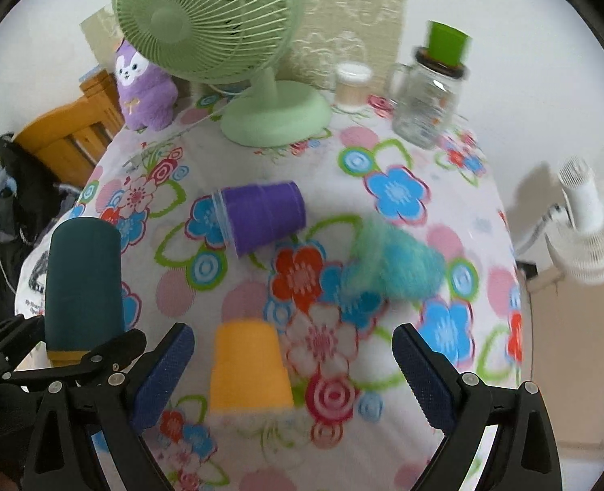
Straight-line distance, the blurred light blue cup at [396, 267] to the surface at [87, 176]: 973 millimeters.
distance from the purple plush toy at [145, 92] to the small white container at [351, 86] is roughly 344 millimeters
Looking through the camera, the orange cup at [248, 368] is about 160 millimeters away.
Of the small white container at [351, 86] and the purple cup at [262, 216], the more remote from the camera is the small white container.
Between the green desk fan at [271, 113] and the blurred light blue cup at [396, 267], the one more in the foreground is the blurred light blue cup.
The depth of the purple plush toy at [145, 92] is 308 millimeters.
Looking through the camera, the surface at [449, 262] is about 248 millimeters away.
From where the picture was taken, the surface at [420, 245] is about 197 millimeters away.
